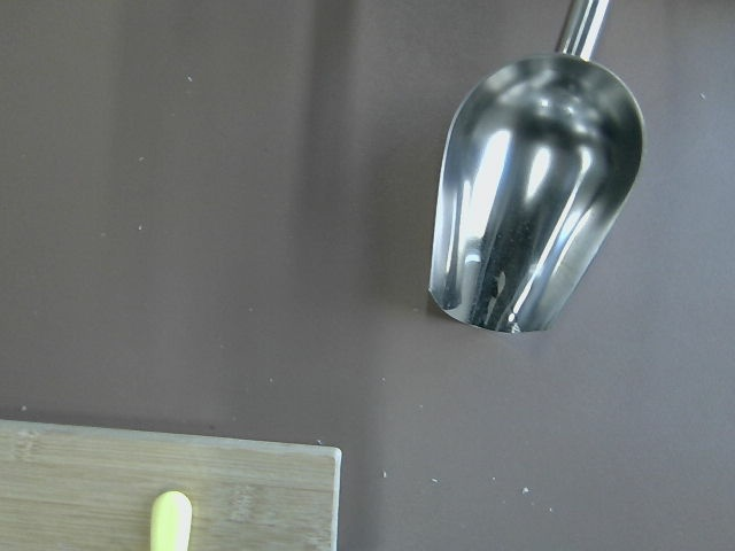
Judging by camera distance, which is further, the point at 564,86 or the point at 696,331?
the point at 696,331

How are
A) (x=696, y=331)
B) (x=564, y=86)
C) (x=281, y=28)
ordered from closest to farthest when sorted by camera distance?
(x=564, y=86), (x=696, y=331), (x=281, y=28)

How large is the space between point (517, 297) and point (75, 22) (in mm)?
317

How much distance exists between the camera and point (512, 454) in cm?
30.5

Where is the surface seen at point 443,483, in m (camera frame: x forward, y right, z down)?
(0.308, 0.043, 0.122)

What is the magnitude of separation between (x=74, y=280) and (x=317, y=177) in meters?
0.164

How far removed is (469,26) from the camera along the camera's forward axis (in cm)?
31.1

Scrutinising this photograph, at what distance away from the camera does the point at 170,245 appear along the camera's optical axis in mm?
323

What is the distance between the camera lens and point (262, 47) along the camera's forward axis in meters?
0.321

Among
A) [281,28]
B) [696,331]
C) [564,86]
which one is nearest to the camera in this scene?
[564,86]

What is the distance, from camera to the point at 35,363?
32.9 cm

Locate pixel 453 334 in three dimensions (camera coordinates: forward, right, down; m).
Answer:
(0.309, 0.049, 0.035)

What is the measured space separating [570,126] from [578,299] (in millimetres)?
96

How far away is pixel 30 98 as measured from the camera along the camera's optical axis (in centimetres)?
33.2

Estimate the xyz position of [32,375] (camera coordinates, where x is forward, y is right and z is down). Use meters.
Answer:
(0.329, -0.209, 0.064)

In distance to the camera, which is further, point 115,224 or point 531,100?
point 115,224

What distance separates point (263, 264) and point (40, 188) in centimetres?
15.0

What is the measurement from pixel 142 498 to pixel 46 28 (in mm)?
295

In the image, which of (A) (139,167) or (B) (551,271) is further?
(A) (139,167)

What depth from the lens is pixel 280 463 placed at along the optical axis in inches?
11.78

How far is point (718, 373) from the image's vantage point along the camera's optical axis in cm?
29.6

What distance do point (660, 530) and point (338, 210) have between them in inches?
10.18

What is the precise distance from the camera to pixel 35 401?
0.329 meters
